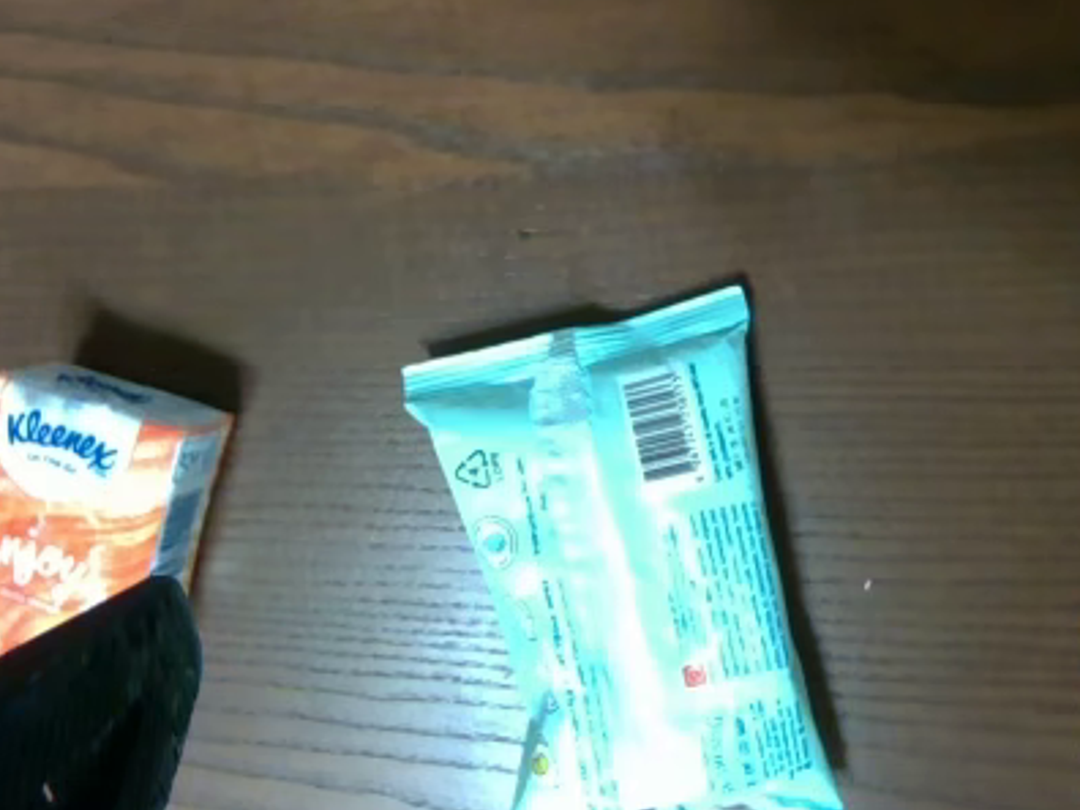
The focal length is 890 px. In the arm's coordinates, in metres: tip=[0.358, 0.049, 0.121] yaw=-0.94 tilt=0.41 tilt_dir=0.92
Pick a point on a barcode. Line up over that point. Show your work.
Barcode: at (655, 399)
Going straight down, the gripper lands at: (688, 464)
Gap right in the image ~ -0.008 m
Gap up in the image ~ 0.014 m
Image right, in the arm's axes = (cos(yaw), sin(yaw)) = (cos(-0.94), sin(-0.94)) = (0.590, -0.808)
Image up, in the arm's axes = (-sin(yaw), cos(yaw)) = (0.808, 0.590)
Move = gap right * image right + gap up * image up = -0.008 * (0.590, -0.808) + 0.014 * (0.808, 0.590) = (0.007, 0.015) m
Goal = tip + move = (0.358, 0.049) + (0.007, 0.015) = (0.365, 0.064) m
Length of the move = sqrt(0.007**2 + 0.015**2) = 0.017 m
Lined up before moving (within 0.02 m)? 0.017 < 0.02, so yes
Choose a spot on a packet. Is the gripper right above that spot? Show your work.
Packet: at (585, 418)
Going straight down, the gripper lands at: (688, 464)
Gap right in the image ~ -0.025 m
Gap up in the image ~ 0.010 m
Image right, in the arm's axes = (cos(yaw), sin(yaw)) = (cos(-0.94), sin(-0.94)) = (0.590, -0.808)
Image up, in the arm's axes = (-sin(yaw), cos(yaw)) = (0.808, 0.590)
Move = gap right * image right + gap up * image up = -0.025 * (0.590, -0.808) + 0.010 * (0.808, 0.590) = (-0.007, 0.026) m
Goal = tip + move = (0.358, 0.049) + (-0.007, 0.026) = (0.351, 0.075) m
Length of the move = sqrt((-0.007)**2 + 0.026**2) = 0.027 m
Lined up (within 0.02 m)? 0.027 >= 0.02, so no
